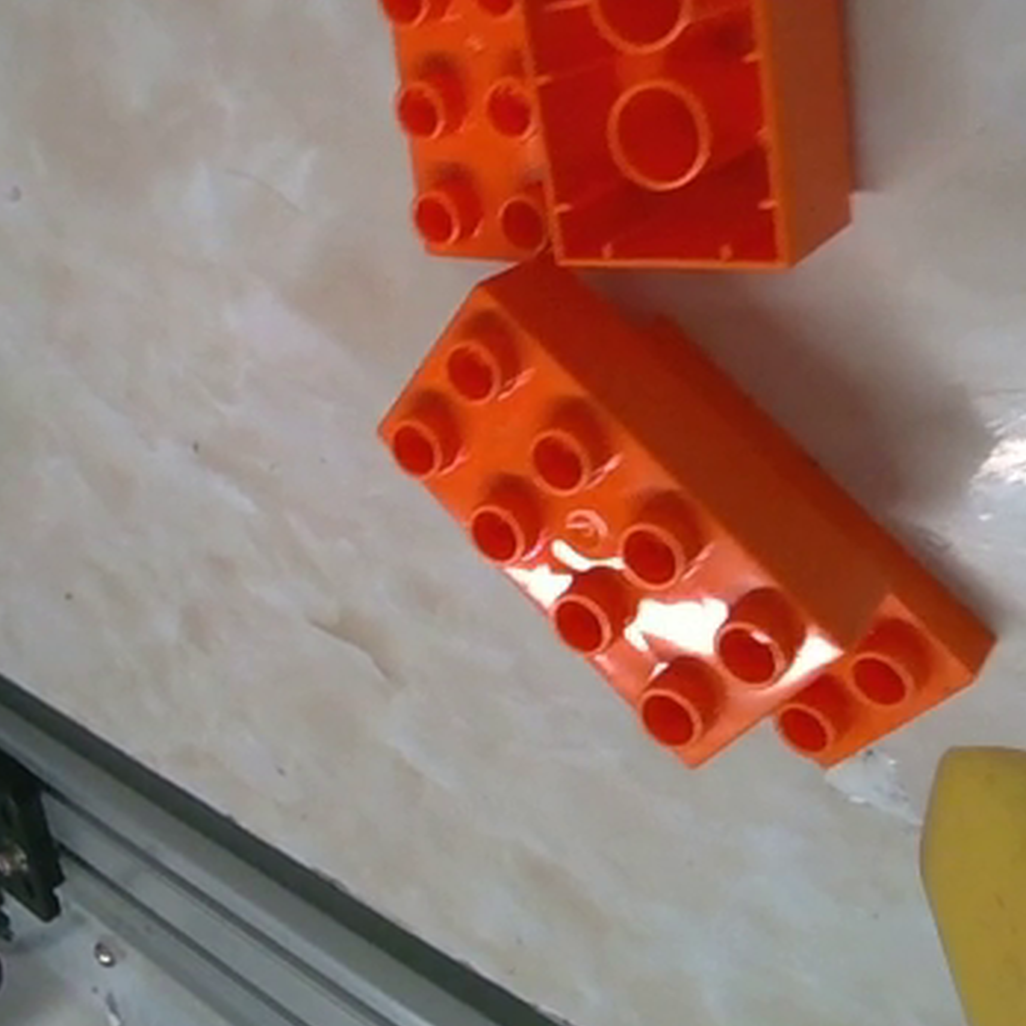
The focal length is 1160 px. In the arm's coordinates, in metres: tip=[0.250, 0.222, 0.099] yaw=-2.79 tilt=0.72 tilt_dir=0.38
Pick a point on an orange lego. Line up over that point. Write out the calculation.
Orange lego: pixel (685, 546)
Spot straight below the gripper: (866, 404)
Gap right in the picture ≈ -0.007 m
Gap up in the picture ≈ -0.008 m
Picture right, in the arm's axes = (cos(yaw), sin(yaw)) = (cos(-2.79), sin(-2.79)) = (-0.939, -0.344)
Picture up, in the arm's axes = (-sin(yaw), cos(yaw)) = (0.344, -0.939)
Move = gap right × picture right + gap up × picture up = -0.007 × (-0.939, -0.344) + (-0.008) × (0.344, -0.939) = (0.004, 0.010) m
Target = tip + move = (0.250, 0.222) + (0.004, 0.010) = (0.254, 0.232) m
Distance to move = √(0.004² + 0.010²) = 0.011 m
Lined up already (within 0.02 m)? 0.011 < 0.02, so yes
